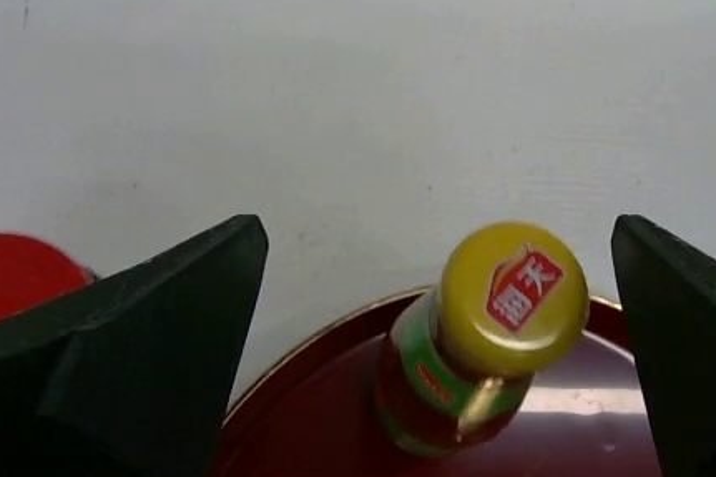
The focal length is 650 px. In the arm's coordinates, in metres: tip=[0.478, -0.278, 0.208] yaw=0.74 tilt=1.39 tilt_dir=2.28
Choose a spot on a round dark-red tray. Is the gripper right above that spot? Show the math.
Round dark-red tray: at (308, 469)
Where the gripper would land: (383, 378)
Gap right in the image ≈ -0.031 m
Gap up in the image ≈ -0.039 m
Image right, in the arm's axes = (cos(yaw), sin(yaw)) = (cos(0.74), sin(0.74)) = (0.738, 0.674)
Image up, in the arm's axes = (-sin(yaw), cos(yaw)) = (-0.674, 0.738)
Move = gap right · image right + gap up · image up = -0.031 · (0.738, 0.674) + (-0.039) · (-0.674, 0.738) = (0.003, -0.050) m
Goal = tip + move = (0.478, -0.278) + (0.003, -0.050) = (0.481, -0.328) m
Distance to move = √(0.003² + (-0.050)²) = 0.050 m
Lined up (within 0.02 m)? 0.050 ≥ 0.02, so no
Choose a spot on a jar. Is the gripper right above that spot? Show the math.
Jar: at (462, 353)
Where the gripper would land: (383, 378)
Gap right in the image ≈ 0.007 m
Gap up in the image ≈ -0.027 m, after correcting for the viewing angle (in raw pixels, the point is above the landing spot)
Image right, in the arm's axes = (cos(yaw), sin(yaw)) = (cos(0.74), sin(0.74)) = (0.738, 0.674)
Image up, in the arm's axes = (-sin(yaw), cos(yaw)) = (-0.674, 0.738)
Move = gap right · image right + gap up · image up = 0.007 · (0.738, 0.674) + (-0.027) · (-0.674, 0.738) = (0.023, -0.015) m
Goal = tip + move = (0.478, -0.278) + (0.023, -0.015) = (0.501, -0.293) m
Distance to move = √(0.023² + (-0.015)²) = 0.027 m
Lined up (within 0.02 m)? 0.027 ≥ 0.02, so no
